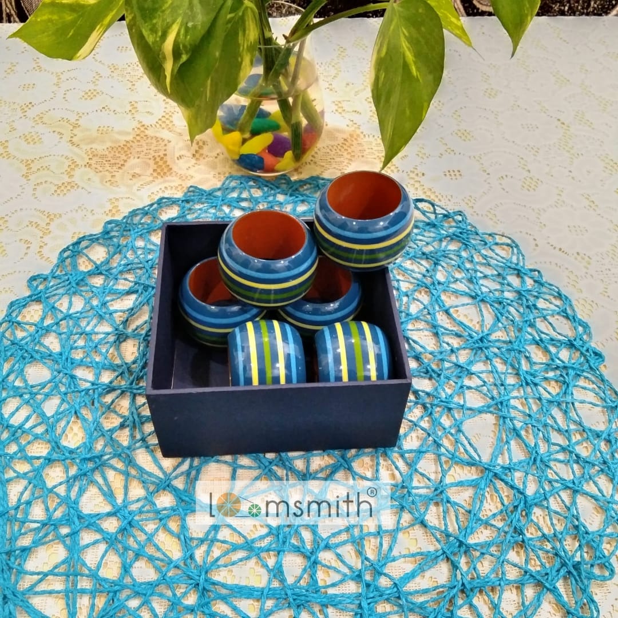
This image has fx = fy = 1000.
Give the 3D distance separating the yellow pebble at (228, 140) and the black gift box at (268, 408).
Roughly 8.0 inches
Which one is more in the foreground, the blue striped napkin ring at (268, 258) or the yellow pebble at (228, 140)?
The blue striped napkin ring
the depth at the black gift box?
Roughly 17.9 inches
